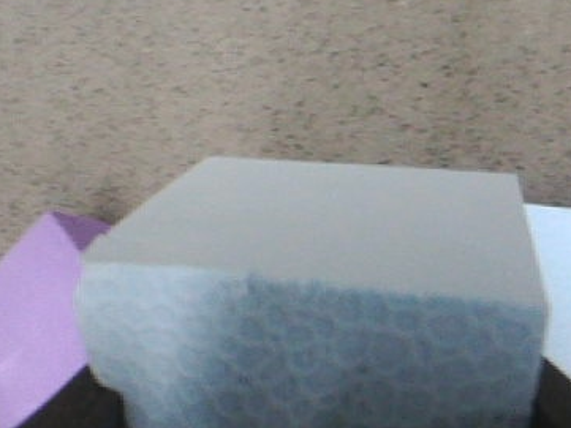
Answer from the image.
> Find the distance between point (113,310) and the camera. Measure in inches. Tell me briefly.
Maybe 3.7 inches.
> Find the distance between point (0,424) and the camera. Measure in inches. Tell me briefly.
Maybe 10.2 inches.
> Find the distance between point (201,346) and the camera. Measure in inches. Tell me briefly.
Maybe 3.7 inches.
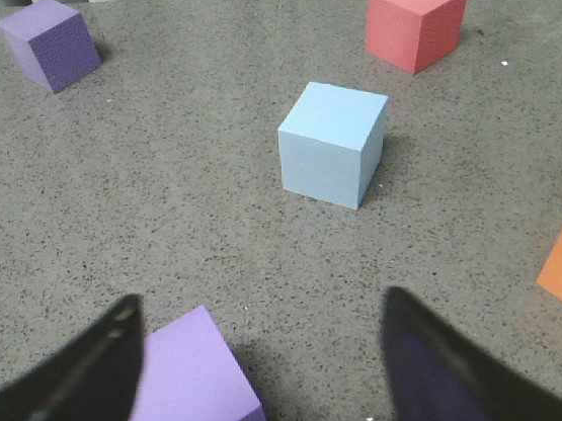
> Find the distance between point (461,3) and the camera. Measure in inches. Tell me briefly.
Maybe 17.4 inches.
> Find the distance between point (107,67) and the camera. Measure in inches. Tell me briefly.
Maybe 20.1 inches.
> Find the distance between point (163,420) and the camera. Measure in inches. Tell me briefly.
Maybe 8.8 inches.
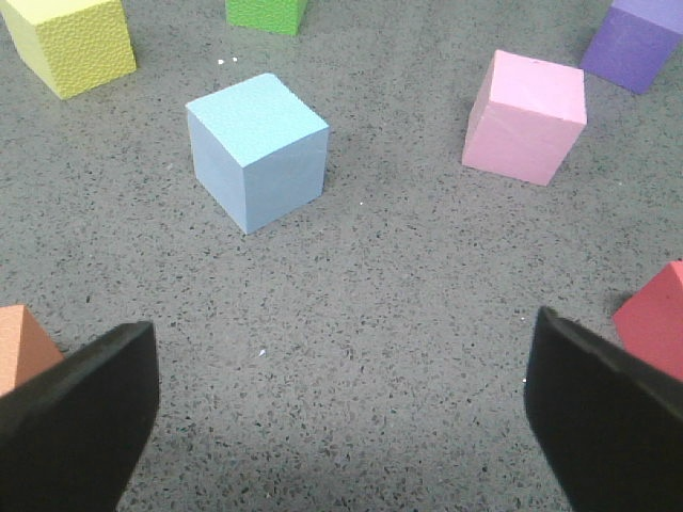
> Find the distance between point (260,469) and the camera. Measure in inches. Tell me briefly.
Maybe 9.5 inches.
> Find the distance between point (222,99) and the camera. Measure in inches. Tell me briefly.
Maybe 11.9 inches.
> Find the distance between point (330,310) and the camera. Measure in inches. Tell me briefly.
Maybe 11.6 inches.
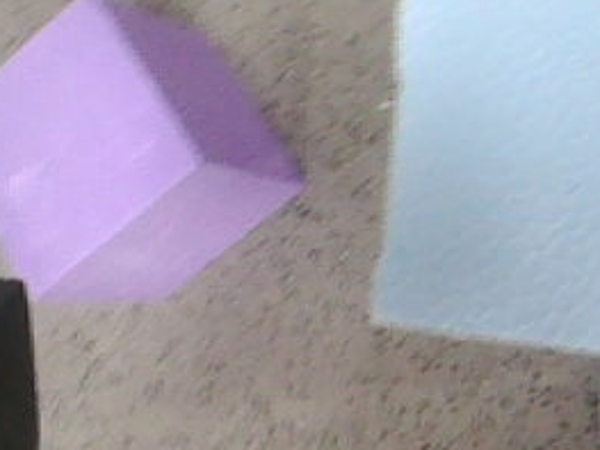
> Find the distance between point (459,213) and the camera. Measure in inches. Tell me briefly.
Maybe 7.1 inches.
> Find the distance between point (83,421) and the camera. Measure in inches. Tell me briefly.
Maybe 14.0 inches.
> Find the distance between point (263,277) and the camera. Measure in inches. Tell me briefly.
Maybe 13.1 inches.
